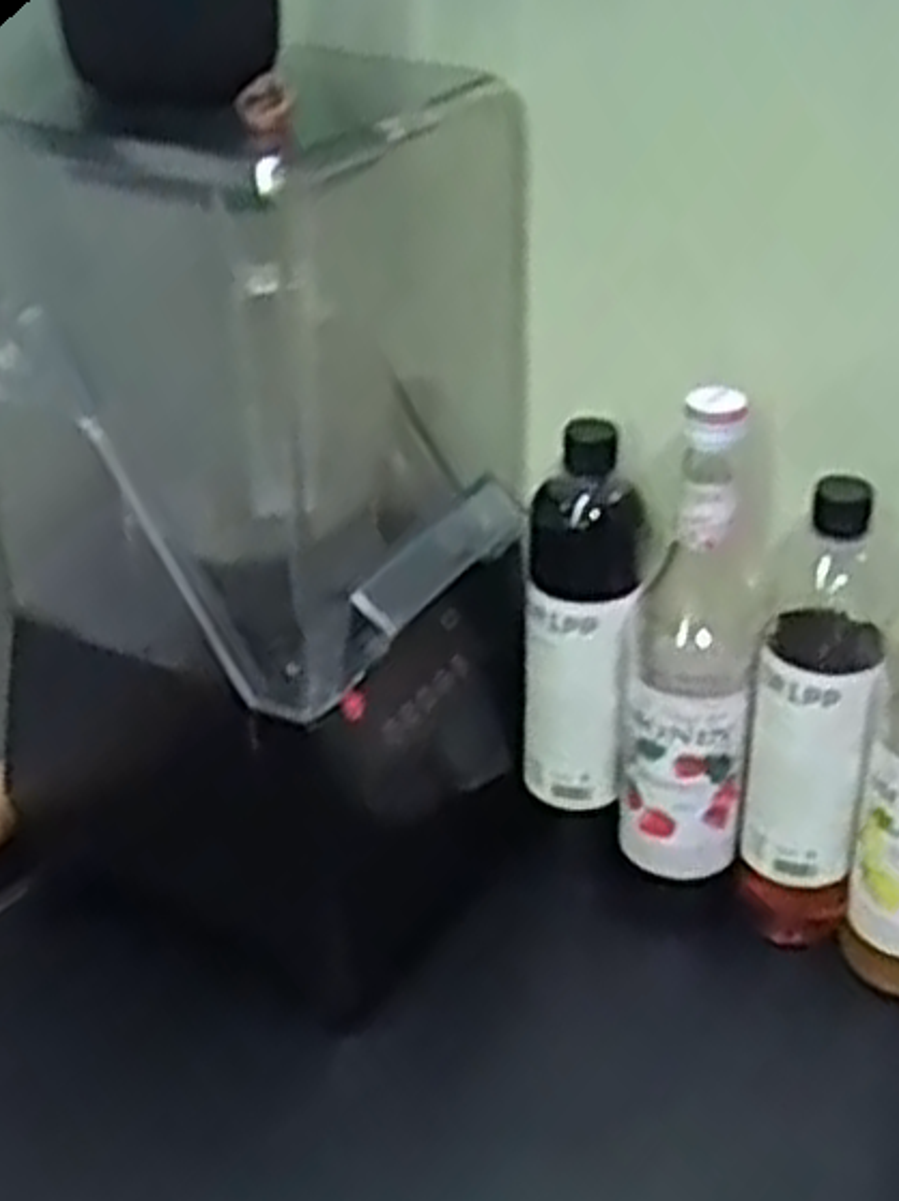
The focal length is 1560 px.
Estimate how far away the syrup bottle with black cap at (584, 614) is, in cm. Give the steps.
Edges: (595, 416), (569, 811)
Physical size ≈ 22.4 cm
Size in the image = √((595 - 569)² + (811 - 416)²) = 396 px
Depth = focal length · physical size / size in the image = 1560 · 22.4 / 396 = 88.2 cm
